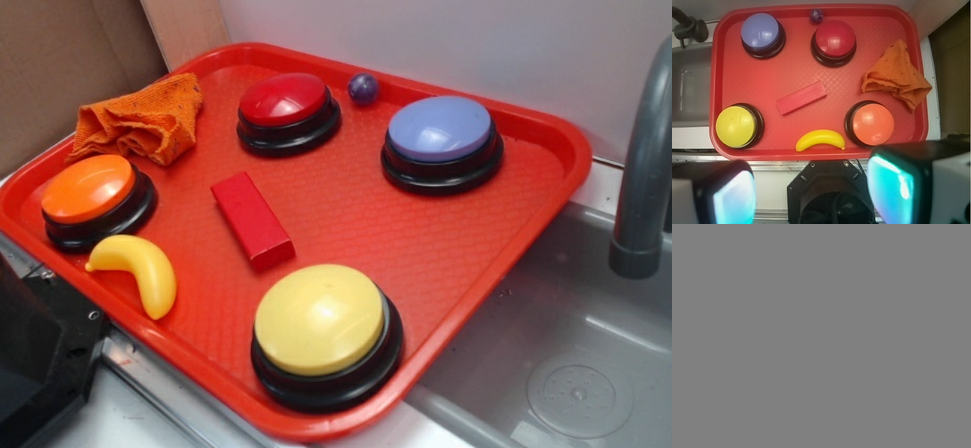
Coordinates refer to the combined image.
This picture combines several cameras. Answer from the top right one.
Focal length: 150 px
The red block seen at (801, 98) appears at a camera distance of 28 cm.
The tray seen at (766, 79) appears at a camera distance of 29 cm.
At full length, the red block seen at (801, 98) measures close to 9 cm.
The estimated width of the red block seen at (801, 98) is 3 cm.
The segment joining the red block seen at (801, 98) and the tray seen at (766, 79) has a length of 8 cm.
